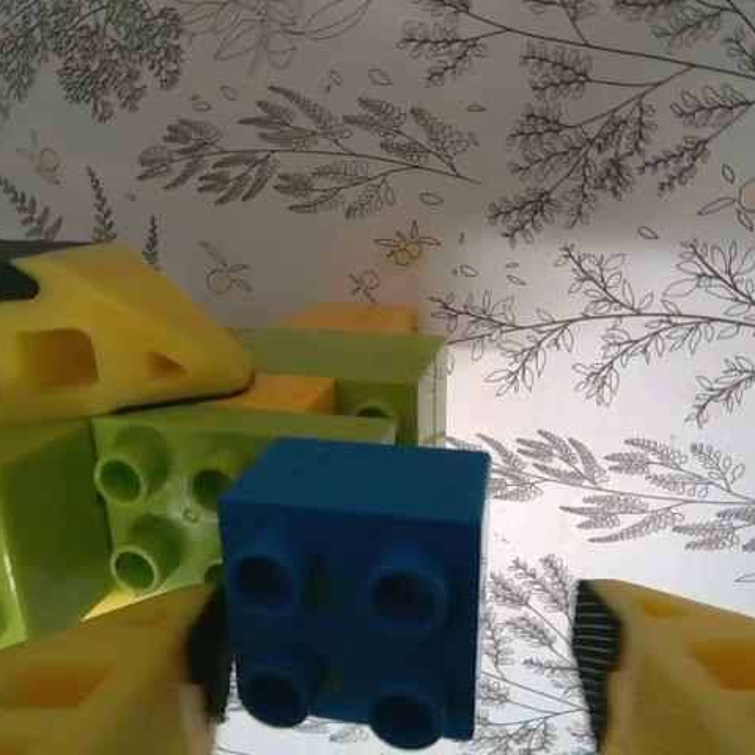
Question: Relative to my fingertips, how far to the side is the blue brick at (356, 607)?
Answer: Left: 0.6 cm.

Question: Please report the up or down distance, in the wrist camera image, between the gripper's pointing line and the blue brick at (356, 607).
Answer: Up: 1.6 cm.

